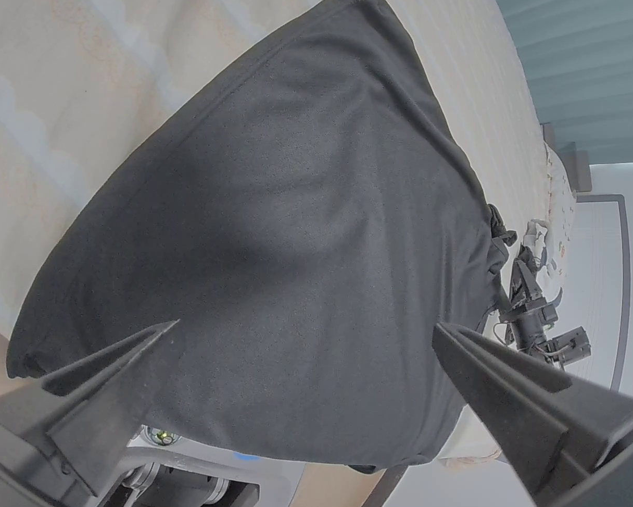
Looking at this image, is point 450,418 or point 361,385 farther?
point 450,418

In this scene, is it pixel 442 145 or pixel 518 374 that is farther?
pixel 442 145

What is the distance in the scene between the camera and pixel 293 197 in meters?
0.18

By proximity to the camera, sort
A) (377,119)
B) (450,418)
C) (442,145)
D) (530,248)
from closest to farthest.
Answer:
(377,119), (442,145), (450,418), (530,248)

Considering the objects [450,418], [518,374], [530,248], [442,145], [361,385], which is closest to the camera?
[518,374]

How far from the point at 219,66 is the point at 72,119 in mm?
89

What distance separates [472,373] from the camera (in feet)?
0.24

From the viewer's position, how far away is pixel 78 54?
81 millimetres

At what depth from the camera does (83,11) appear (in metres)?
0.07

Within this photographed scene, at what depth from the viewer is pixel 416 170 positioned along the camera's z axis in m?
0.27

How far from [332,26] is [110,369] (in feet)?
0.84

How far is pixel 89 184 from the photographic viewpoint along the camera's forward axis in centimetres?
10.2

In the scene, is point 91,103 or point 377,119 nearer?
point 91,103

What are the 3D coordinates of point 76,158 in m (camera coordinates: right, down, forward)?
(-0.115, -0.040, 0.096)

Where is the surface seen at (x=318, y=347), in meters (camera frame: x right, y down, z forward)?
(0.002, 0.072, 0.208)

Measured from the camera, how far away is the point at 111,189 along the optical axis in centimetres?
10.9

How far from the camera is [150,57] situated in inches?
4.12

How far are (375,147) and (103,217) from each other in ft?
0.68

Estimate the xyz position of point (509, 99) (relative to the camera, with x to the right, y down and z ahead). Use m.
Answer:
(0.562, -0.408, 0.589)

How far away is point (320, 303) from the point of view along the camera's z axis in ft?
0.67

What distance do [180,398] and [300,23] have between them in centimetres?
27.2

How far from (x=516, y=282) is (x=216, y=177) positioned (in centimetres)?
74.0

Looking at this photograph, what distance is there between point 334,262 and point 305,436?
0.508 ft
